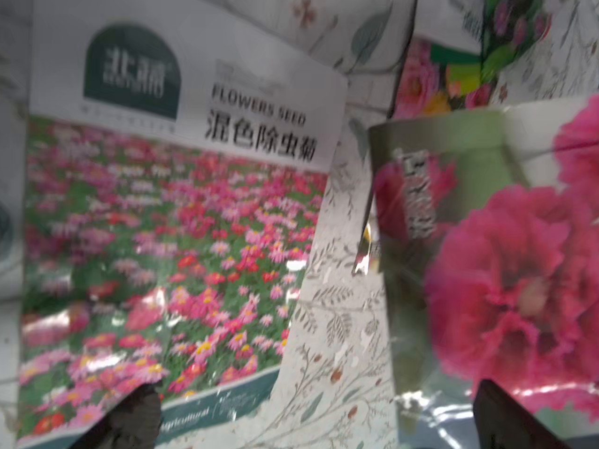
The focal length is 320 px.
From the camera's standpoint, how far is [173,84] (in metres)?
0.105

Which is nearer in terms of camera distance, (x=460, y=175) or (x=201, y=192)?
(x=460, y=175)

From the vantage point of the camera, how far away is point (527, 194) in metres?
0.097

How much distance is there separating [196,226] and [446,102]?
0.552 ft

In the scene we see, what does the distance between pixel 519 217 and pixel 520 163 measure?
0.053 feet

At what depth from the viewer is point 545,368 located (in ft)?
0.336

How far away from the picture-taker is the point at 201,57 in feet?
0.351

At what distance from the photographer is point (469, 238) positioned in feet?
0.325

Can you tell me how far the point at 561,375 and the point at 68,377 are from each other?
0.170 meters

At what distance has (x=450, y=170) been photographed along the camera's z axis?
9.7 cm

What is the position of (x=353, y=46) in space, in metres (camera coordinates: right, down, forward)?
(0.025, -0.077, 0.143)

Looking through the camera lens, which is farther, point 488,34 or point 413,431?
point 488,34

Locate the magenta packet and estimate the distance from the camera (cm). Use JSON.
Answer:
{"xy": [542, 255], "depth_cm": 9.9}

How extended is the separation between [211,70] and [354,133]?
78 millimetres

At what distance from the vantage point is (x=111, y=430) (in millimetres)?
78

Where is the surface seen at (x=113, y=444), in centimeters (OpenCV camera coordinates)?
(-4.5, 5.0, 7.9)

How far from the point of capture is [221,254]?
0.137 m

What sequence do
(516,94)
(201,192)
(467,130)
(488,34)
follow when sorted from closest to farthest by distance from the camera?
1. (467,130)
2. (201,192)
3. (488,34)
4. (516,94)
